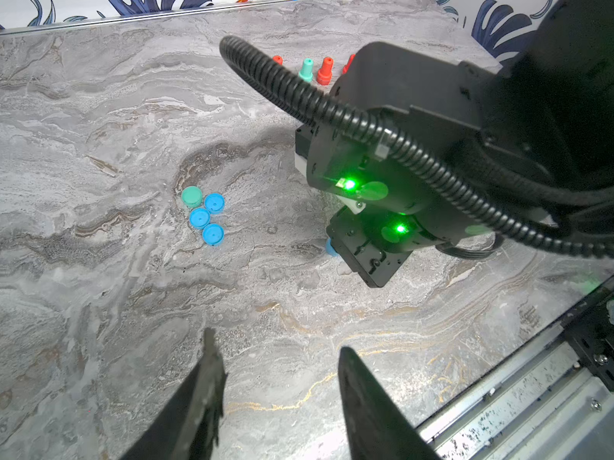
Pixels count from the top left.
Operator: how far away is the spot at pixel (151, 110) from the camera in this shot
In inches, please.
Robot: 14.4 in.
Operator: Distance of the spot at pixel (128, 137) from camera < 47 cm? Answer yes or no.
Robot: Yes.
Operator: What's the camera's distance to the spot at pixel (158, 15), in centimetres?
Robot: 45.5 cm.
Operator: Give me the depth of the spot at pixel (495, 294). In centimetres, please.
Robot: 37.4 cm.
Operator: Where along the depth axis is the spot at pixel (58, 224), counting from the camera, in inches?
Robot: 11.0 in.
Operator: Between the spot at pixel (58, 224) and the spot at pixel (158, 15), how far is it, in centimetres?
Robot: 42.5 cm.
